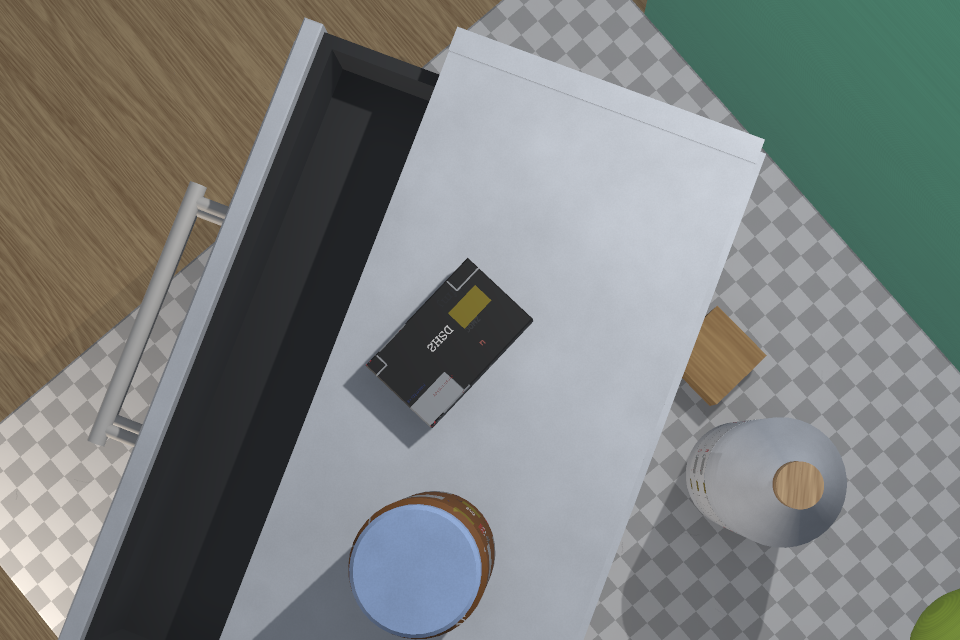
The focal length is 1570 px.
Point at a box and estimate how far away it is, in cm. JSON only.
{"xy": [449, 343], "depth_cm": 86.9}
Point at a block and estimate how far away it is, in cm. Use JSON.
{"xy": [720, 357], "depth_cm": 124.8}
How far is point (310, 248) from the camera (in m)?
0.98
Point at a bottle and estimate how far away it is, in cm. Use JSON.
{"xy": [768, 480], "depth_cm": 101.2}
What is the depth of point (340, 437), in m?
0.89
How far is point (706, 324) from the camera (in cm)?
125.0
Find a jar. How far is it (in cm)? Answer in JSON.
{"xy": [422, 564], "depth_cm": 74.2}
